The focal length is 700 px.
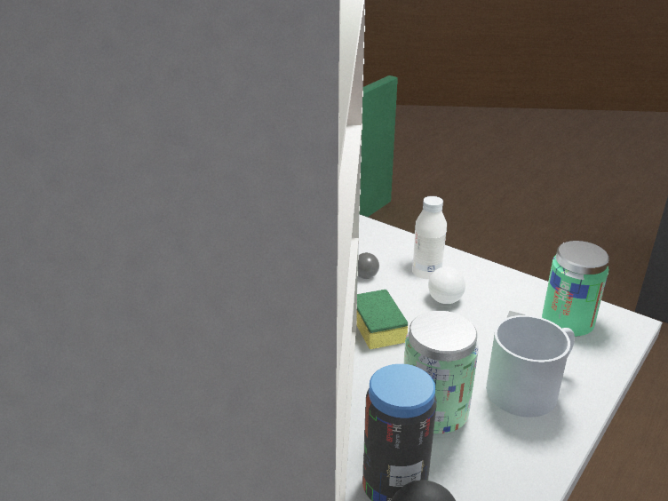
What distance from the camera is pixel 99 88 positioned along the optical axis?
0.33 meters

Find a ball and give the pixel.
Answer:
[368, 266]

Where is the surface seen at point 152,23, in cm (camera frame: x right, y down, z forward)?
(-8.2, -10.2, 31.4)

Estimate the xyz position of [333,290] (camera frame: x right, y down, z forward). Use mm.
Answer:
(0, 22, 384)

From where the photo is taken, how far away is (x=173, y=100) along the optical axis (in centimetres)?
33.2

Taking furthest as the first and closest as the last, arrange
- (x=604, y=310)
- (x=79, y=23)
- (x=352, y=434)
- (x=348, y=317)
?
(x=604, y=310)
(x=352, y=434)
(x=348, y=317)
(x=79, y=23)

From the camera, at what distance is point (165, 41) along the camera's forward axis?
318 mm

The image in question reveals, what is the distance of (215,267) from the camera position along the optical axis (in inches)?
15.02

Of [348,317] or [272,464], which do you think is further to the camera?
[348,317]

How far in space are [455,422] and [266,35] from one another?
0.63 meters

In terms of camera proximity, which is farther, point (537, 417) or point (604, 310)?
point (604, 310)

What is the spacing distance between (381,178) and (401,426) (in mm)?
1921

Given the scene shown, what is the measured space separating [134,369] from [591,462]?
4.669 feet

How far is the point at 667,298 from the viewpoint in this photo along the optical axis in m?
1.99

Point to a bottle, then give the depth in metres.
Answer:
(429, 238), 1.087 metres

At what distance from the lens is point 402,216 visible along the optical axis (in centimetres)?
257.2

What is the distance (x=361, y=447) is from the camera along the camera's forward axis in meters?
0.82

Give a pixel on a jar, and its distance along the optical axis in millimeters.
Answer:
(397, 430), 682 millimeters

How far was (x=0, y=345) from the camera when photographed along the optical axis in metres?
0.42

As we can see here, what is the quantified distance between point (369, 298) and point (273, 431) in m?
0.59
